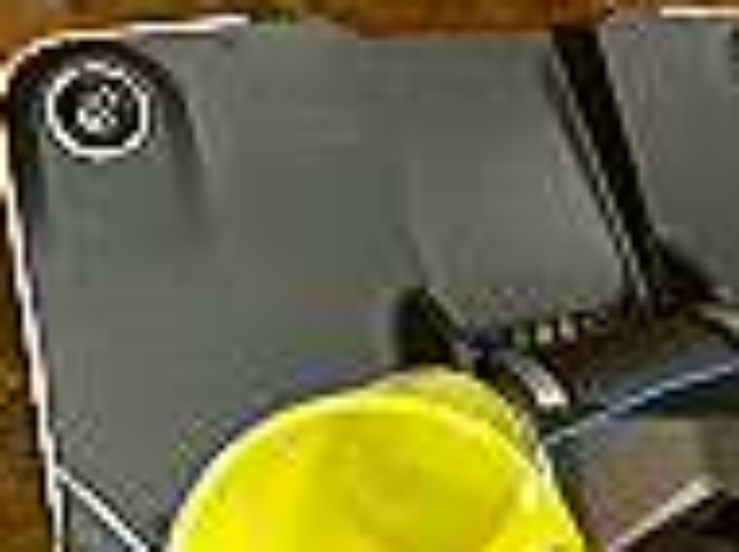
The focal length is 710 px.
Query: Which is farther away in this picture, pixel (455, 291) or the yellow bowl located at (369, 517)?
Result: pixel (455, 291)
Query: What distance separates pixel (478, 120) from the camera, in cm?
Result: 52.8 cm
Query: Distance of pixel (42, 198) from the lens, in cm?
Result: 42.3 cm
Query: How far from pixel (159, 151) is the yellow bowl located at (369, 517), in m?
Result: 0.304 m
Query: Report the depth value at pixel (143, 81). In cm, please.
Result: 43.8 cm
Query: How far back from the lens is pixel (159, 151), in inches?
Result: 17.4 in
